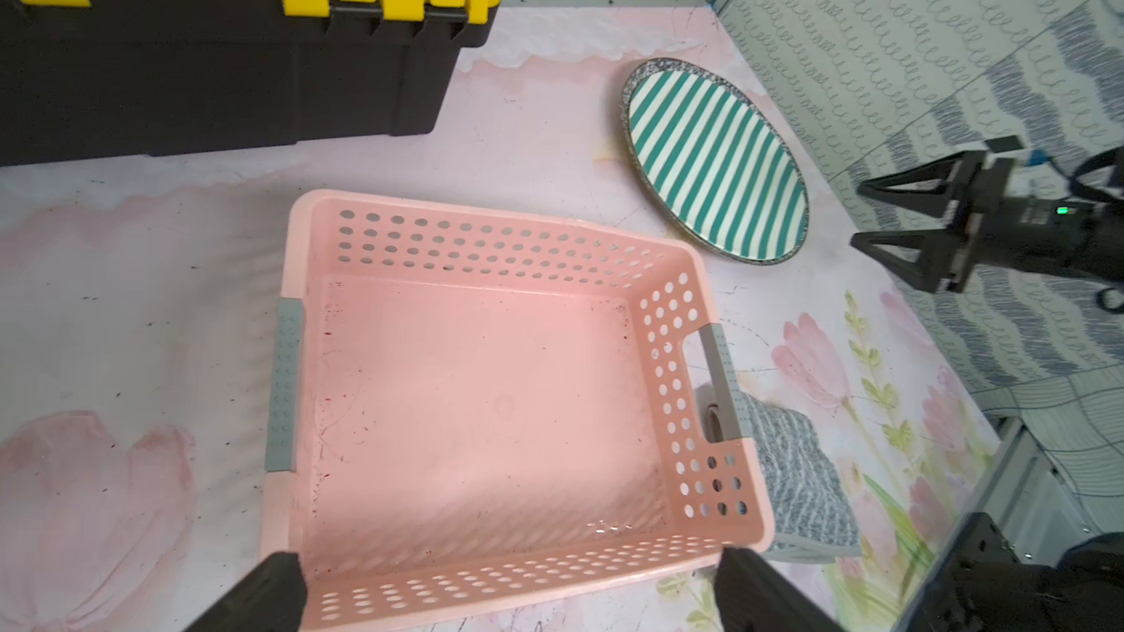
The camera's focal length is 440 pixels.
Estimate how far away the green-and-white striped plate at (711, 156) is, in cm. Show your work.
Real span ≈ 27.2 cm
Edges: (633, 72), (795, 252)
Span in the image = √((795 − 633)² + (252 − 72)²) = 242 px
Depth = focal length × real span ÷ span in the image = 440 × 27.2 ÷ 242 = 49.5 cm
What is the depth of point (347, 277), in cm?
32.5
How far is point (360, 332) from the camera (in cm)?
31.4
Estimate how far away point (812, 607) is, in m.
0.08
